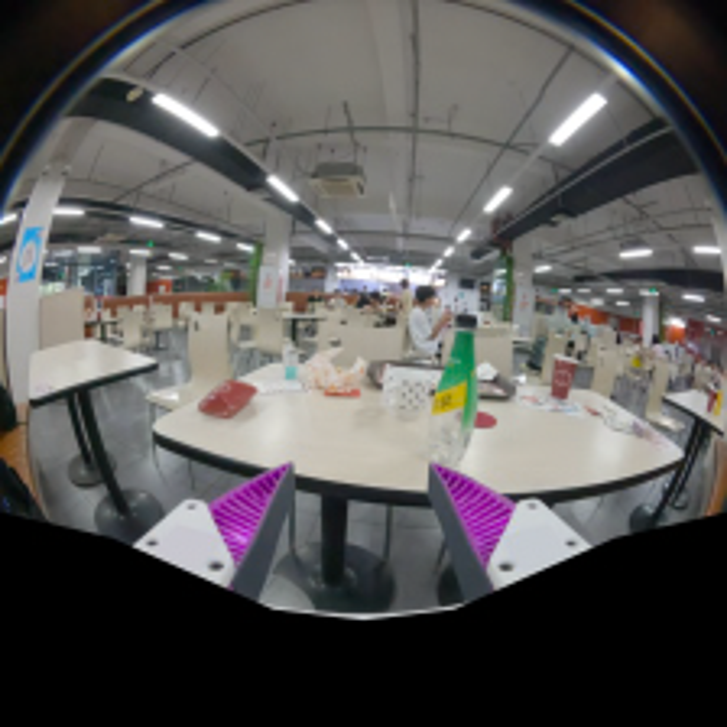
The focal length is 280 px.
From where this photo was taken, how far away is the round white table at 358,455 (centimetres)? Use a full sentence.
The distance between the lens and the round white table at 358,455 is 38.3 centimetres.

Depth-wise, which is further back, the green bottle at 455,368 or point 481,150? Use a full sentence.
Between the green bottle at 455,368 and point 481,150, the object deeper in the scene is point 481,150.

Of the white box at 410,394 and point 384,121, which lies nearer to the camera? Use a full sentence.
Depth-wise, of the white box at 410,394 and point 384,121, the nearer is the white box at 410,394.

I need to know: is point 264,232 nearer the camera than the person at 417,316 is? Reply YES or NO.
NO

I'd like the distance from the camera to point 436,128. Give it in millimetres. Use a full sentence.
Point 436,128 sits 2757 millimetres from the camera.

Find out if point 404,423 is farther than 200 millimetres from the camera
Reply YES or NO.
YES

